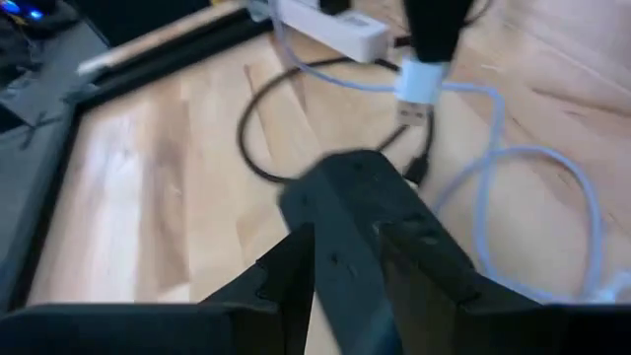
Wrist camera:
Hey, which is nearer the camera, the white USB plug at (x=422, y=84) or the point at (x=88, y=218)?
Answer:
Depth-wise, of the white USB plug at (x=422, y=84) and the point at (x=88, y=218), the nearer is the white USB plug at (x=422, y=84).
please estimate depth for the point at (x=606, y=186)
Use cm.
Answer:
The estimated depth of the point at (x=606, y=186) from the camera is 20.9 cm.
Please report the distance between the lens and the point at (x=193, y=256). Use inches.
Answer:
In this image, the depth of the point at (x=193, y=256) is roughly 10.3 in.
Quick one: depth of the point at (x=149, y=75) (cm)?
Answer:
The distance between the lens and the point at (x=149, y=75) is 45.6 cm.
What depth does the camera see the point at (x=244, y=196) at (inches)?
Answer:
The point at (x=244, y=196) has a depth from the camera of 11.3 in.
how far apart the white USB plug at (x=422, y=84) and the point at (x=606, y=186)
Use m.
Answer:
As the crow flies, the white USB plug at (x=422, y=84) to the point at (x=606, y=186) is 0.187 m.
